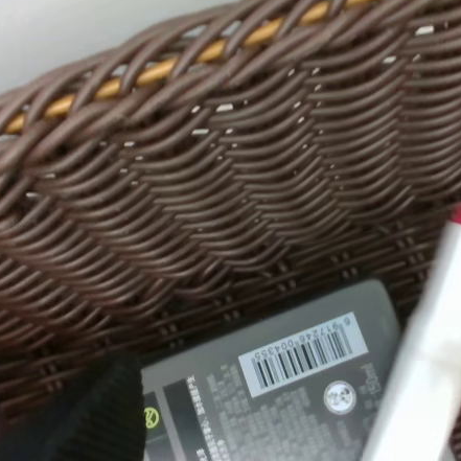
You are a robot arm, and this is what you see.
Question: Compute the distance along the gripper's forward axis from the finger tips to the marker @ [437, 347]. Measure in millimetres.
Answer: 25 millimetres.

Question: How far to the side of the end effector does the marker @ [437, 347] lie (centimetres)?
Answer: Right: 2.9 centimetres.

